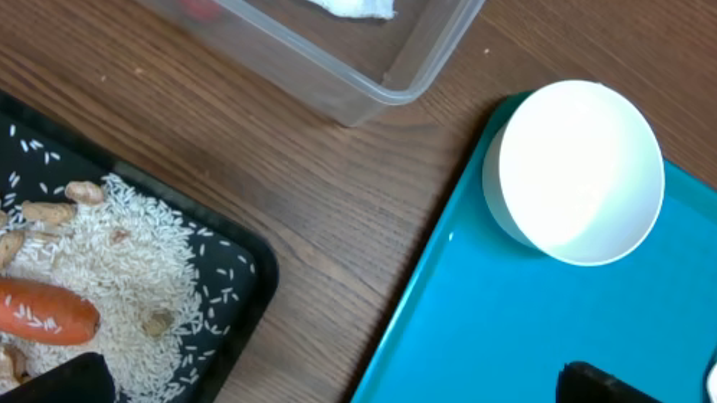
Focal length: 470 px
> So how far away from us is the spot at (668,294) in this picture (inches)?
14.6 in
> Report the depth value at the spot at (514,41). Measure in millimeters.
364 mm
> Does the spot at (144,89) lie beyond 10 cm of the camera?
yes
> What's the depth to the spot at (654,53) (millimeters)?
395 mm
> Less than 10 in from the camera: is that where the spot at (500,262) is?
no
